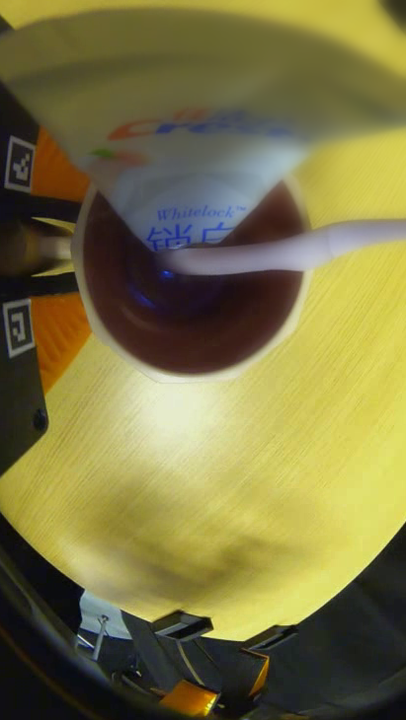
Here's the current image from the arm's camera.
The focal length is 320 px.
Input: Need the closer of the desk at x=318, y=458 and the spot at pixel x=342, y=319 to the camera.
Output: The spot at pixel x=342, y=319
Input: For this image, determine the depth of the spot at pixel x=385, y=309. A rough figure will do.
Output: 22cm
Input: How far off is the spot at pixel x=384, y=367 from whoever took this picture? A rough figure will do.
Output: 24cm
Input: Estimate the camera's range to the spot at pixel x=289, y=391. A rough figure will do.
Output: 23cm
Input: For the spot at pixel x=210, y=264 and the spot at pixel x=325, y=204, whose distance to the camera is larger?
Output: The spot at pixel x=325, y=204
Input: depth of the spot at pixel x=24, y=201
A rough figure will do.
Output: 7cm
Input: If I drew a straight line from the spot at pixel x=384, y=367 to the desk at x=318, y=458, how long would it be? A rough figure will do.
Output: 10cm
